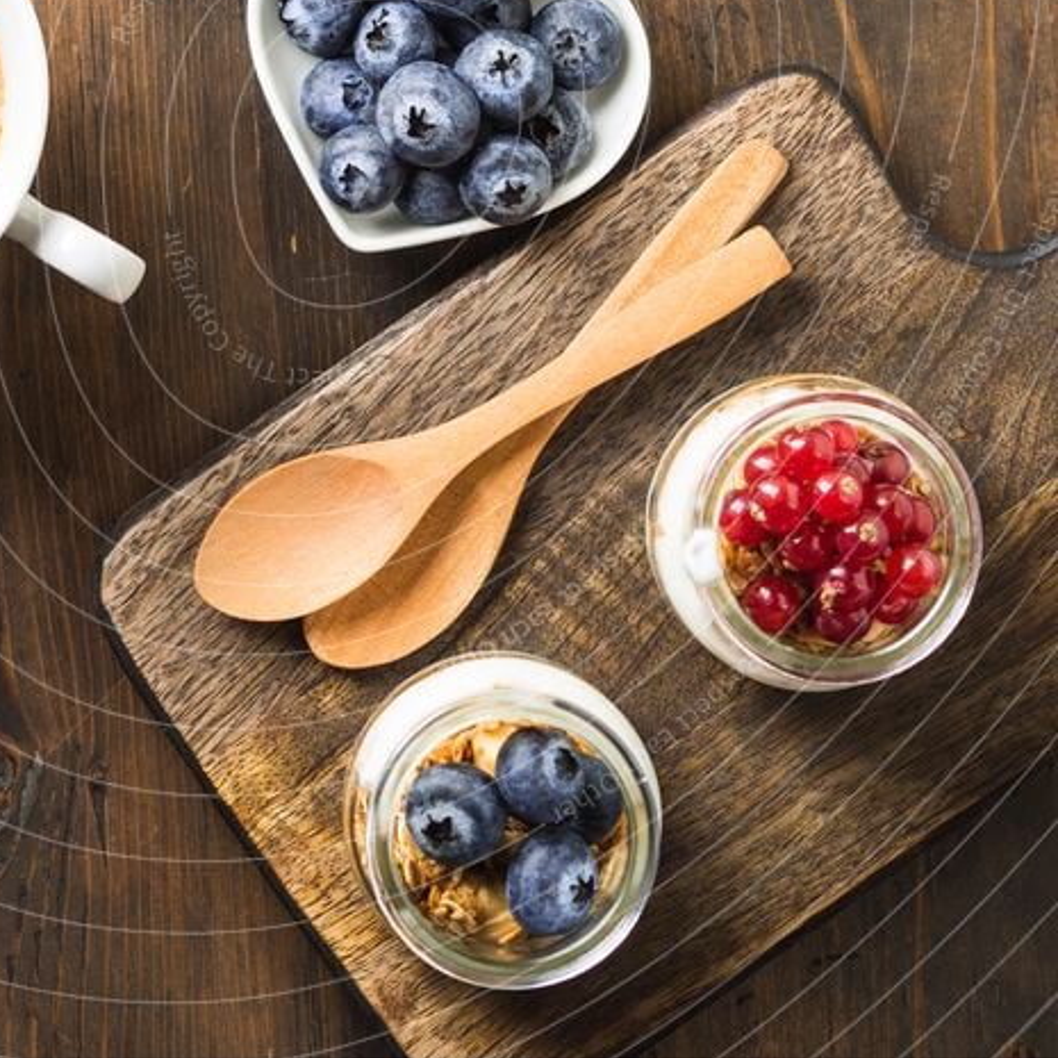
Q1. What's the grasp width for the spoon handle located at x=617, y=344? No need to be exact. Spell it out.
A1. One centimetre

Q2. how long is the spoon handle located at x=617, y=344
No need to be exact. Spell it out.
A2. Seven centimetres

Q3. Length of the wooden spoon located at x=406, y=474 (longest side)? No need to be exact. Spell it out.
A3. Twelve centimetres

